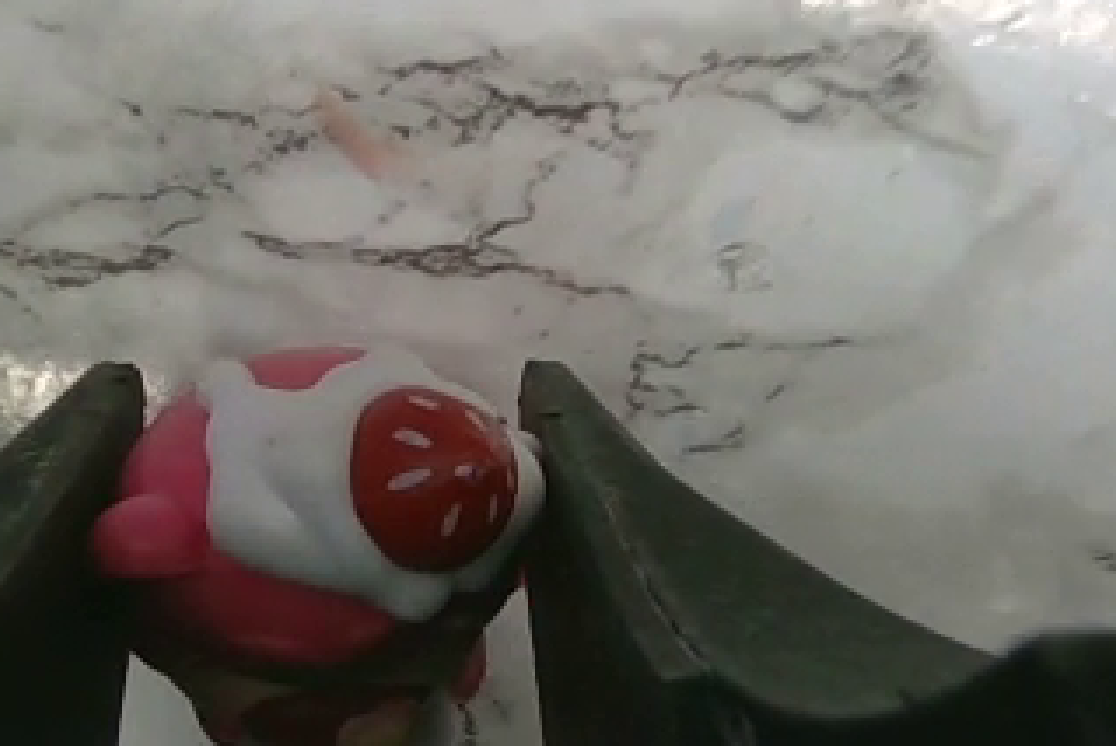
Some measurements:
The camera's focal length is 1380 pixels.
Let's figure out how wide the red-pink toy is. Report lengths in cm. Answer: Just about 3.5 cm.
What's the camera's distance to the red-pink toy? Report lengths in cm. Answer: Estimated at 11.1 cm.
